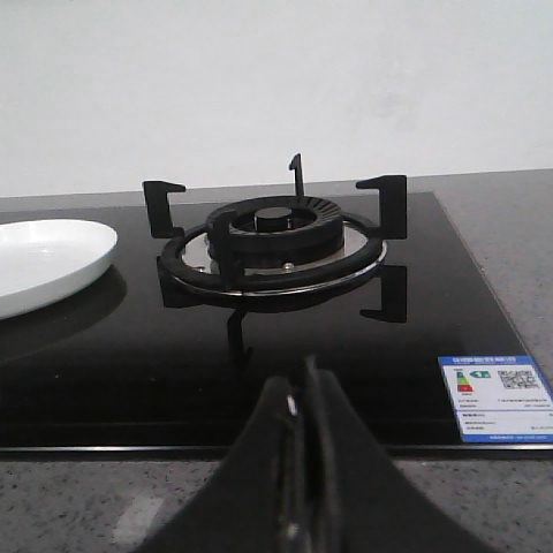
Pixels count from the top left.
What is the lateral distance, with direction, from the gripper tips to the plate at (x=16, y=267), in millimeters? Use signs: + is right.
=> -227
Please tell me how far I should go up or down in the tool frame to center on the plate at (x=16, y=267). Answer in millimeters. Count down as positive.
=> 94
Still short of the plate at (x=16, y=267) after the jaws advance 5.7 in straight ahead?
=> Yes.
